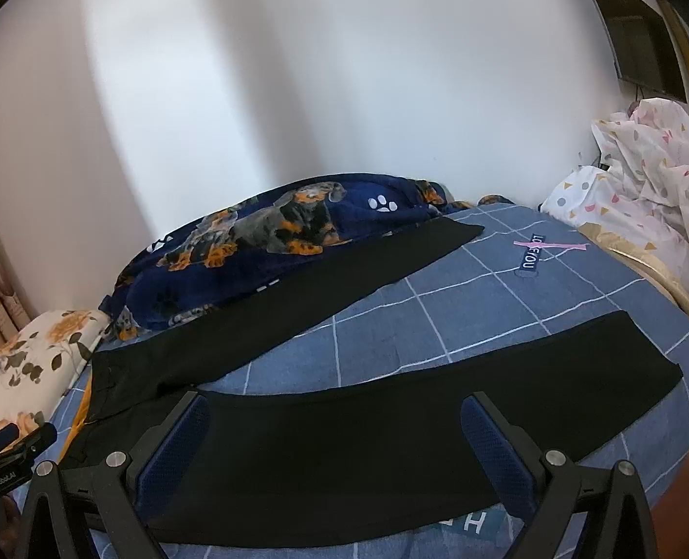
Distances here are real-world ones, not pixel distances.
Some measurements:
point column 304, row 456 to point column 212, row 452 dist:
106 mm.
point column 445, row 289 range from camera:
409 mm.
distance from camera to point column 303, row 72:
573 mm.
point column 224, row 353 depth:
403 mm.
